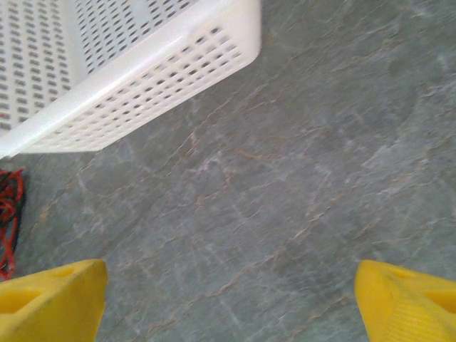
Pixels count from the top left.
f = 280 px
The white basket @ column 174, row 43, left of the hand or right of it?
I'd say left.
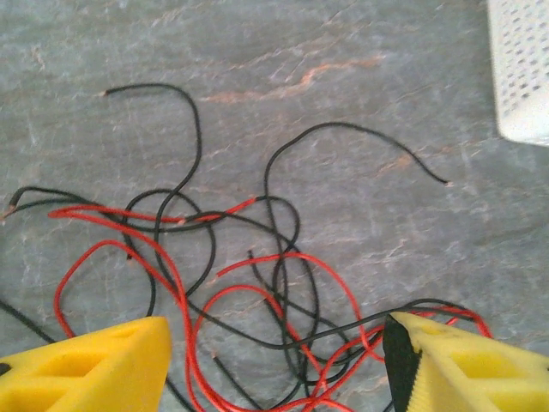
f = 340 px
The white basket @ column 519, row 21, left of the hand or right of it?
I'd say right.
